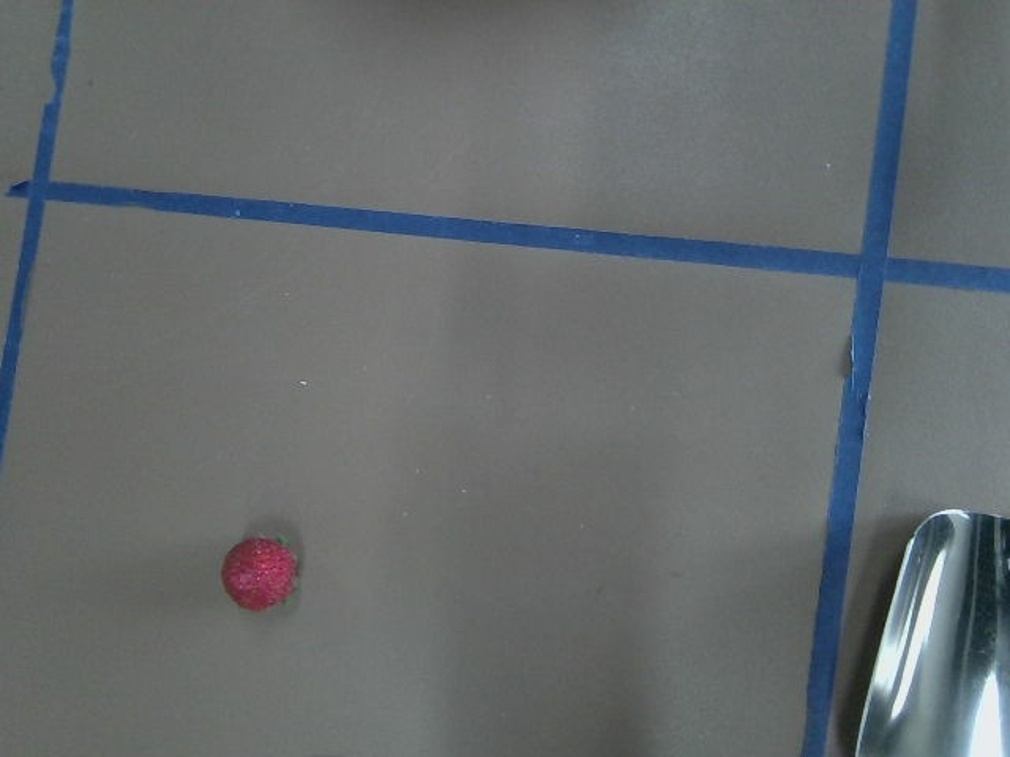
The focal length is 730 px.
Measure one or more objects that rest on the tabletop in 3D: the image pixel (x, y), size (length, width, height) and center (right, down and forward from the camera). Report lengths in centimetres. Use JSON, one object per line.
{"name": "red strawberry", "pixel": [258, 573], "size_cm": [3.1, 2.7, 2.6], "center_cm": [-10.8, 8.6, 32.8]}

